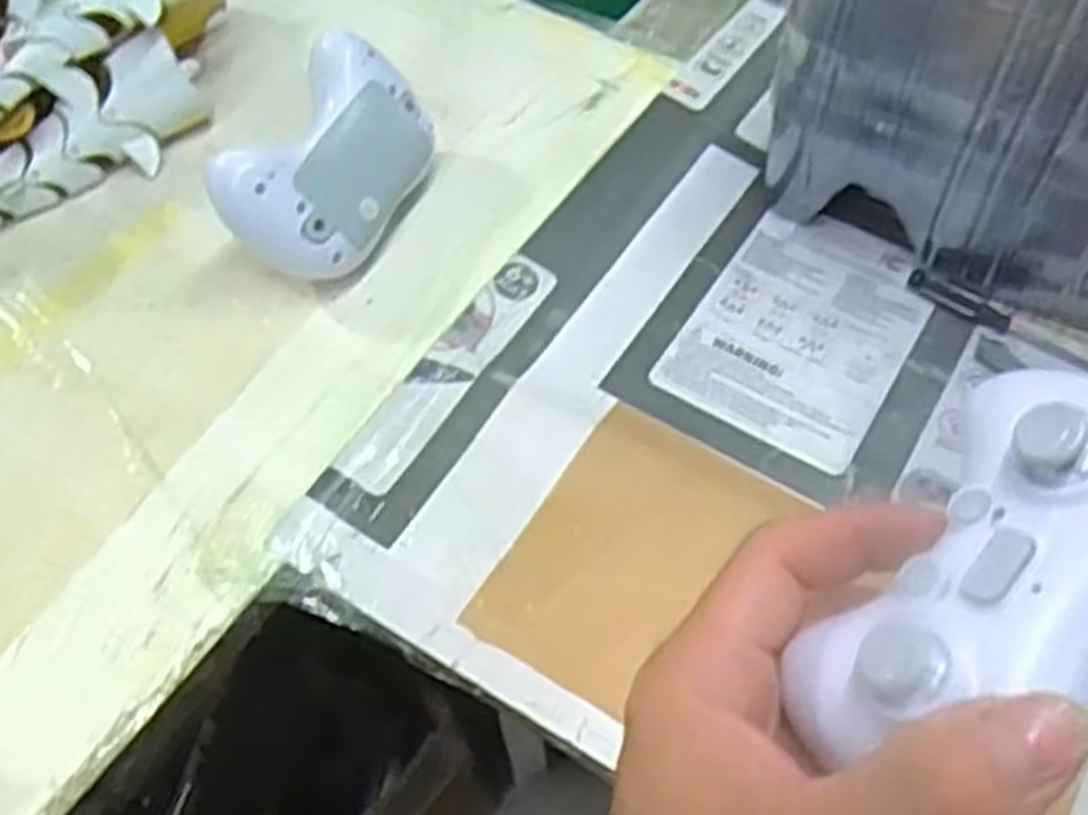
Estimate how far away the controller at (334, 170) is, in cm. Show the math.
Edges: (401, 74), (248, 249)
Actual span ≈ 10.2 cm
Span in the image = √((401 - 248)² + (249 - 74)²) = 232 px
Focal length ≈ 1060 px
Distance = focal length × actual span / span in the image = 1060 × 10.2 / 232 = 46.6 cm
